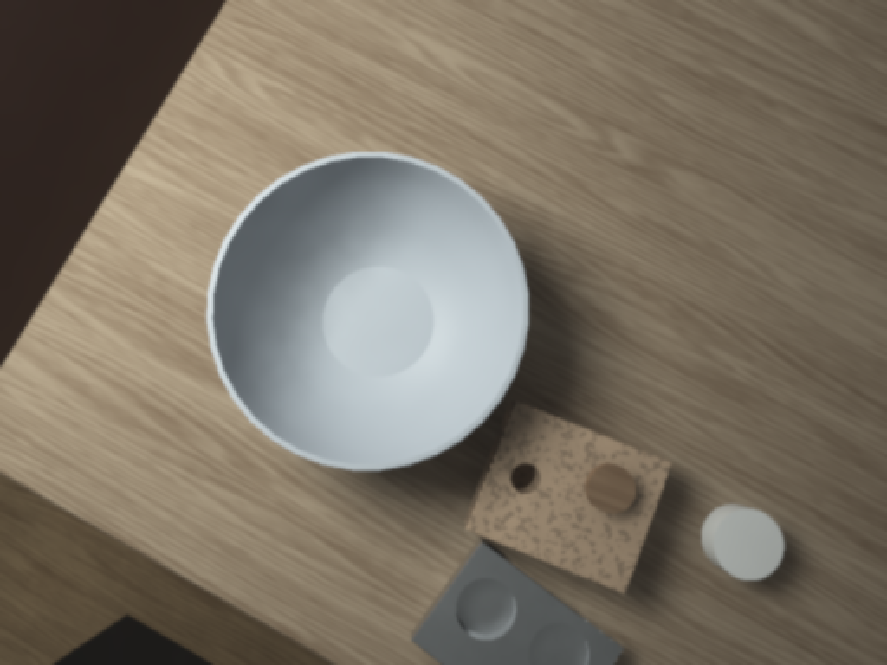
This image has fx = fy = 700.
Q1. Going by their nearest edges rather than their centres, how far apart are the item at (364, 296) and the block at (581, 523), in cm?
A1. Approximately 2.2 cm

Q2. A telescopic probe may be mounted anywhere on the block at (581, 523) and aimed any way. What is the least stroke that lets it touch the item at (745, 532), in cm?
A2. Approximately 4.2 cm

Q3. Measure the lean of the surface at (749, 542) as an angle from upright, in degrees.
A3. Approximately 90°

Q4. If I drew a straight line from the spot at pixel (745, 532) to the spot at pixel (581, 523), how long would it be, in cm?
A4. Approximately 10.4 cm

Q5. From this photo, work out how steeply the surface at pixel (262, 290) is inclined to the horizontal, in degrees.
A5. Approximately 56°

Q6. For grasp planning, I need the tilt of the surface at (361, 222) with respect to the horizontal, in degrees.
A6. Approximately 47°

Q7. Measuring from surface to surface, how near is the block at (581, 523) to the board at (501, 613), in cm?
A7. Approximately 0.5 cm

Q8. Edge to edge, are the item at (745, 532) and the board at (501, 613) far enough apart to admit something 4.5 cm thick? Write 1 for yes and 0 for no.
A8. 1

